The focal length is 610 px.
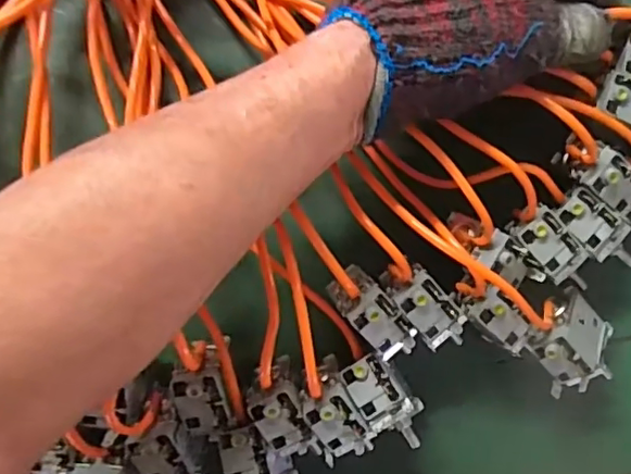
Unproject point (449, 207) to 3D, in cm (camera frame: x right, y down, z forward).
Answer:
(7.7, -1.6, 33.9)

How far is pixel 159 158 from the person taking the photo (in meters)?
0.245

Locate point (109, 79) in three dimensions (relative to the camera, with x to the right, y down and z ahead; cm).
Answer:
(-10.2, -8.0, 38.6)

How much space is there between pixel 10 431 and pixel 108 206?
80 millimetres

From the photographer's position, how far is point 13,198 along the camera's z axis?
0.764 feet

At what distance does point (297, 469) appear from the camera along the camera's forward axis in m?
0.351

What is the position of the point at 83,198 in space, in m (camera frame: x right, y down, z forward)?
(-0.072, -0.010, 0.234)

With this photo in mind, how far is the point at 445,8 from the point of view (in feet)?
0.889

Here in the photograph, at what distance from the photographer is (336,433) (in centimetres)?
31.2

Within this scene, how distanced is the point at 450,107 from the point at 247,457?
200mm

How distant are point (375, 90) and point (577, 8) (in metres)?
0.119

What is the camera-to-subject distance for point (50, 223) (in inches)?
8.99

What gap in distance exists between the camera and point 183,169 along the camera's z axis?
24.6 cm

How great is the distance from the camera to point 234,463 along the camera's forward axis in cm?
31.7

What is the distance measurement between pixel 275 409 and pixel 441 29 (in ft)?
0.636

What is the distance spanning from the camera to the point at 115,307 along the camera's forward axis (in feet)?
0.762

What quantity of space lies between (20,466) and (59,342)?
1.88 inches
